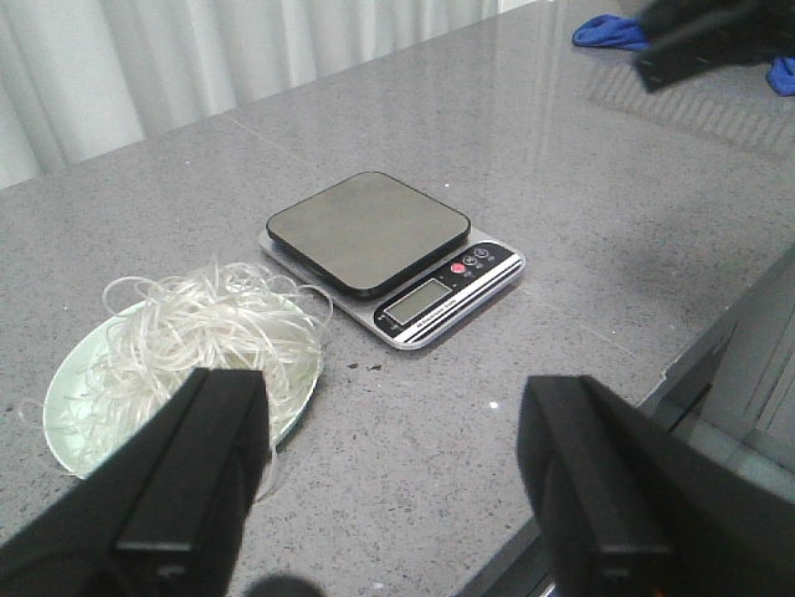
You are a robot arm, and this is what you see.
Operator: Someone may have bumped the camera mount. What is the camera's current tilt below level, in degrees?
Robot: 41
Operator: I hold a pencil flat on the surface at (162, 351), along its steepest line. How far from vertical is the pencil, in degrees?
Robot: 54
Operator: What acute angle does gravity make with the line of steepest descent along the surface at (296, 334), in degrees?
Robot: 21
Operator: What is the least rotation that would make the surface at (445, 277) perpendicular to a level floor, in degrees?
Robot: 87
